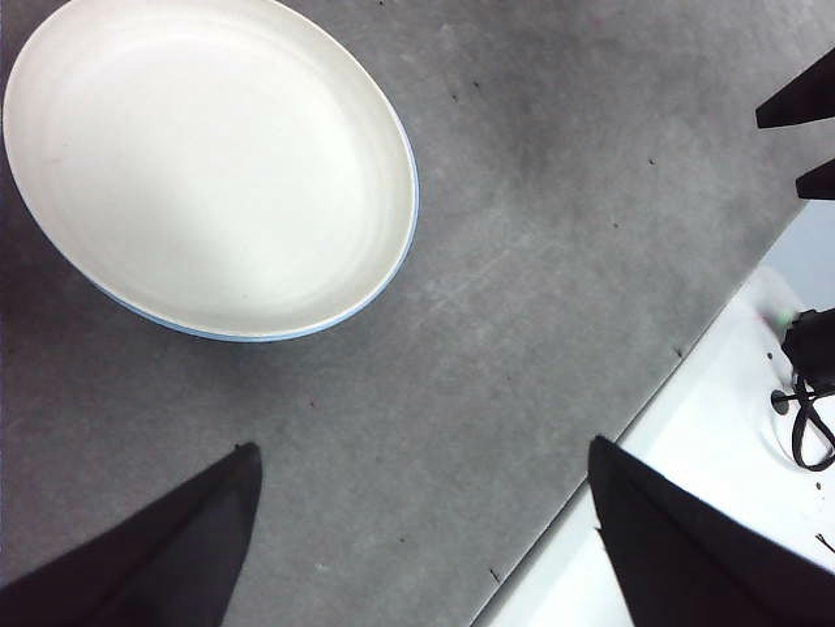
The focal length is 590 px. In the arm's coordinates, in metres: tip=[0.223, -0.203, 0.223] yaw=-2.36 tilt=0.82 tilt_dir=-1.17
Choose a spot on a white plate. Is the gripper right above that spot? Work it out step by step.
White plate: pixel (206, 156)
Going straight down, the gripper lands at: (282, 517)
Gap right in the image ≈ -0.059 m
Gap up in the image ≈ 0.183 m
Image right, in the arm's axes = (cos(yaw), sin(yaw)) = (cos(-2.36), sin(-2.36)) = (-0.710, -0.704)
Image up, in the arm's axes = (-sin(yaw), cos(yaw)) = (0.704, -0.710)
Move = gap right × image right + gap up × image up = -0.059 × (-0.710, -0.704) + 0.183 × (0.704, -0.710) = (0.171, -0.088) m
New position = tip + move = (0.223, -0.203) + (0.171, -0.088) = (0.394, -0.291) m
Length of the move = √(0.171² + (-0.088)²) = 0.192 m
Lined up (within 0.02 m)? 0.192 ≥ 0.02, so no
